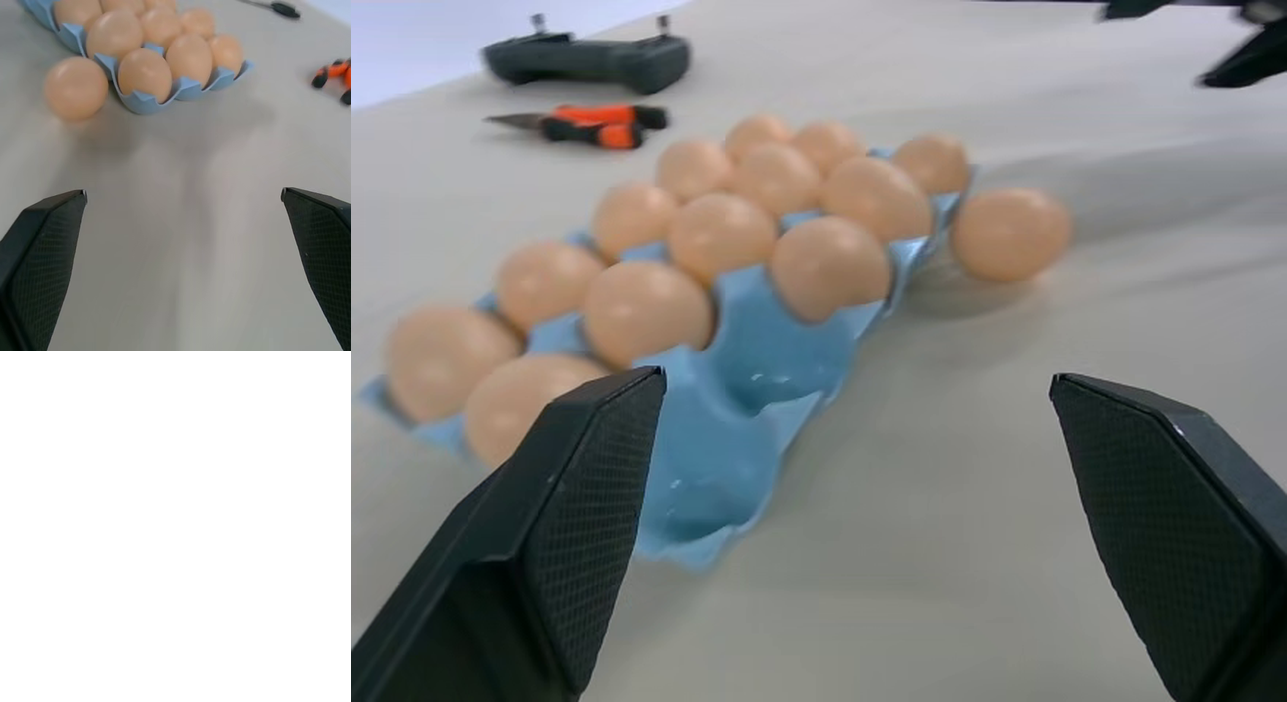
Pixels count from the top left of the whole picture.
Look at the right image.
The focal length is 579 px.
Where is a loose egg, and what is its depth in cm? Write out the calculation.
Location: (1010, 233)
Endpoints: (951, 234), (1071, 234)
Span in the image = 1071 - 951 = 120 px
Real span ≈ 4.9 cm
Distance = focal length · real span / span in the image = 579 · 4.9 / 120 = 23.6 cm
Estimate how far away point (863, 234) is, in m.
0.206
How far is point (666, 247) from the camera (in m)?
0.229
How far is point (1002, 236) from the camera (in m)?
0.237
